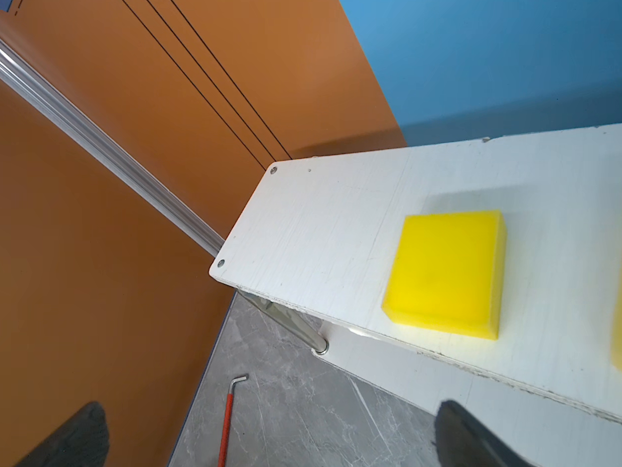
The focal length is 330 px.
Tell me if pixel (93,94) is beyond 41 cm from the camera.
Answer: Yes.
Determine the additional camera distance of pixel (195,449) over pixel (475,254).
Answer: 49.4 cm.
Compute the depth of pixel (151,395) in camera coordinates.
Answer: 78.0 cm.
